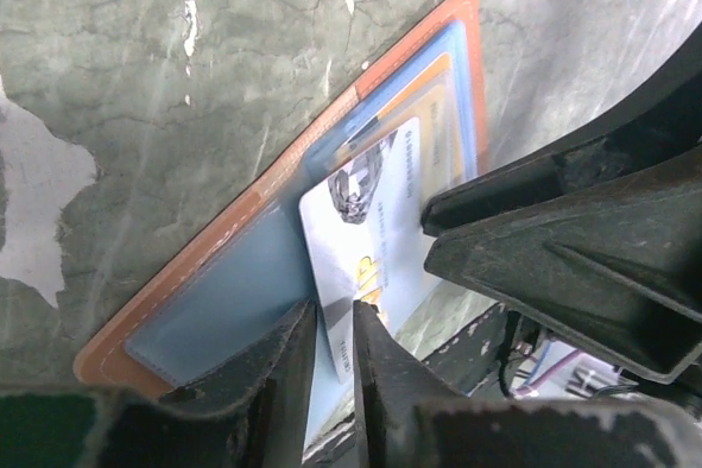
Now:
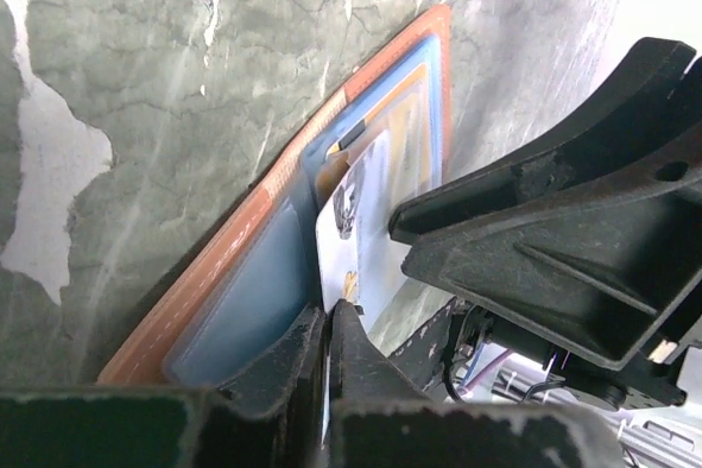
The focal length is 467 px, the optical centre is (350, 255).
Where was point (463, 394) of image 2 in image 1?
[526, 393]
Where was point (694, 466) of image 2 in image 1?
out of view
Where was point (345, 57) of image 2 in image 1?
[350, 53]
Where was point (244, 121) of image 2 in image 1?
[237, 127]
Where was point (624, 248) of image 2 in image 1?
[670, 249]
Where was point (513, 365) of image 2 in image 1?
[591, 363]
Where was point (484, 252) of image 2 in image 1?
[505, 253]
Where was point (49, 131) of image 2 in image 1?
[29, 150]
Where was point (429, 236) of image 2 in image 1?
[450, 233]
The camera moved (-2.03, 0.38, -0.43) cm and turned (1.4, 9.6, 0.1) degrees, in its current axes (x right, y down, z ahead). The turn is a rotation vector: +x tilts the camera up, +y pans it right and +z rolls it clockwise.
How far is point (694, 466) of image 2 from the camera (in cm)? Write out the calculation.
Match in image 1: out of view, so can't triangulate
Depth by eye ≈ 63.9 cm
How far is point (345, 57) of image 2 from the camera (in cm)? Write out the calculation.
Match in image 1: (350, 53)
Lens distortion: small
With the camera's turn undone = (350, 53) rotated by (-1.4, -9.6, -0.1) degrees = (271, 64)
Shift in x = 271 − 345 = -74 px
Pixels from centre = 271 − 350 = -79 px
Depth = (focal length × move right − pixels from centre × move ahead) / shift = (467 × (-2.03) − (-79) × (-0.43)) / (-74) = (-948.01 − 33.97) / (-74) = -981.98 / (-74) = 13.3 cm
